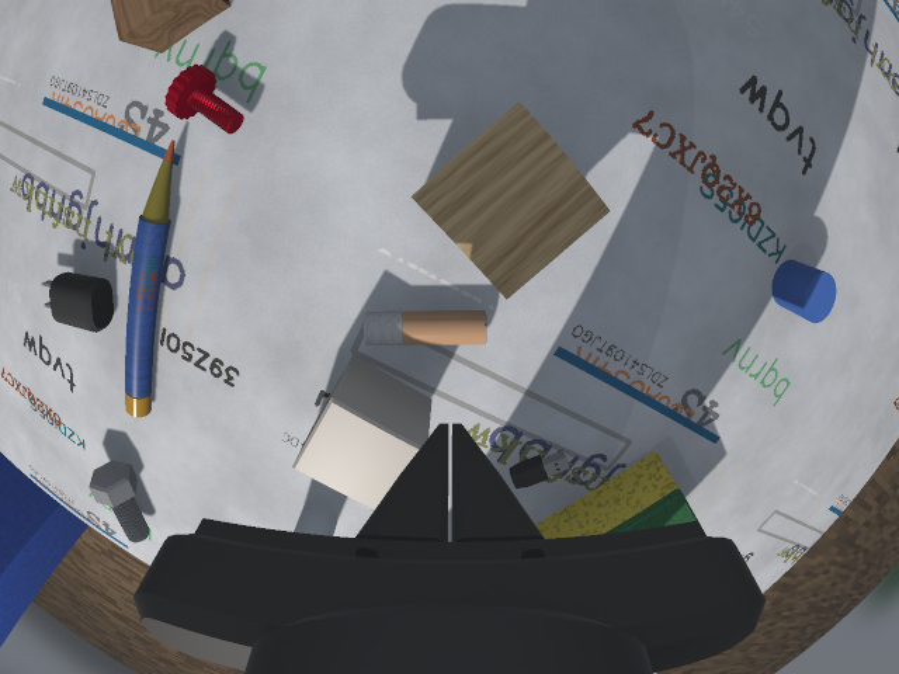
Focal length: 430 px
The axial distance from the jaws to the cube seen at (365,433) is 0.017 metres.
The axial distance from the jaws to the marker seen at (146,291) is 0.048 metres.
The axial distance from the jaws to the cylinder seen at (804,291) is 0.036 metres.
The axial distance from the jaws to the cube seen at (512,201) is 0.019 metres.
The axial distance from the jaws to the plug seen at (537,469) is 0.045 metres.
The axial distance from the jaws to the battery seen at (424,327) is 0.046 metres.
